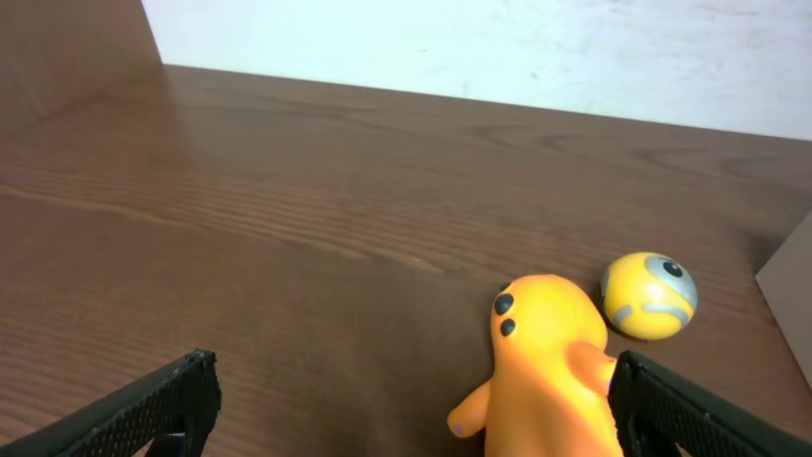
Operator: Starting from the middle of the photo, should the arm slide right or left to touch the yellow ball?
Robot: right
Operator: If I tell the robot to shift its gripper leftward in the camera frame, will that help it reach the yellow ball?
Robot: no
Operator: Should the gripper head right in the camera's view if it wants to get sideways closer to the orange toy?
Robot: yes
